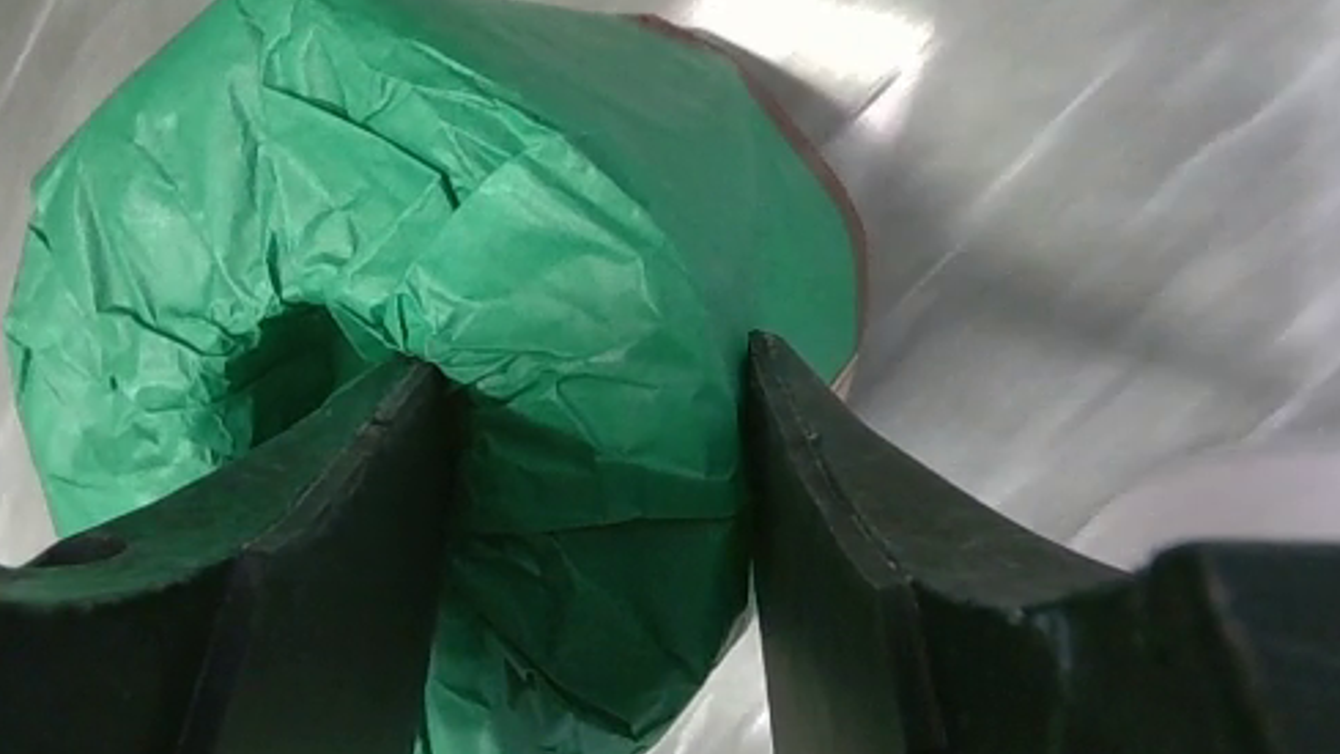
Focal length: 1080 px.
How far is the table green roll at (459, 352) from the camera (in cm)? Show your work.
Real size ≈ 9.8 cm
Edges: (140, 66), (741, 606)
Apparent size = √((741 − 140)² + (606 − 66)²) = 808 px
Distance from the camera = focal length × real size / apparent size = 1080 × 9.8 / 808 = 13.1 cm
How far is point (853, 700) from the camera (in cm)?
6.2
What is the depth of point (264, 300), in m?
0.129
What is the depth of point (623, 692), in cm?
12.0
